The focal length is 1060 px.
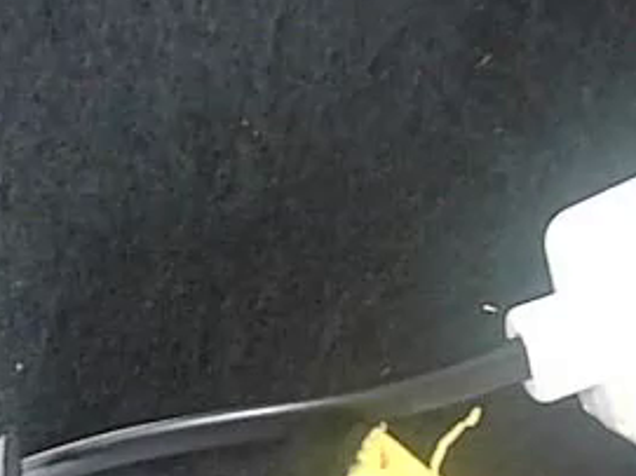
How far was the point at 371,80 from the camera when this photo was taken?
0.13 m

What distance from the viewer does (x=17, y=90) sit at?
0.12 meters

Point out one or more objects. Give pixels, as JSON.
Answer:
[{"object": "cord", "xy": [226, 423]}]

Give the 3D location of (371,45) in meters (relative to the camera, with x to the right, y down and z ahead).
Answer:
(0.006, -0.022, 0.129)

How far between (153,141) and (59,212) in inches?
0.55

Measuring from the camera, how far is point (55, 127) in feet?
0.40

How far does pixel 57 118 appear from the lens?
122 millimetres

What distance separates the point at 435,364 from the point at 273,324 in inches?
0.84

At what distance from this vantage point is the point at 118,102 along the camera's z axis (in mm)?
124

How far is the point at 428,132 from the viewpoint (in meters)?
0.13

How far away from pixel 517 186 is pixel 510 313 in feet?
0.05

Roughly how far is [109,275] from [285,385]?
0.03 metres

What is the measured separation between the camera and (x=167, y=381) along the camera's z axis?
13.1cm

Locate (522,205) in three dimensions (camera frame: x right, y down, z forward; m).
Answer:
(0.024, -0.004, 0.136)

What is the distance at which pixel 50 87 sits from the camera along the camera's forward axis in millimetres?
122
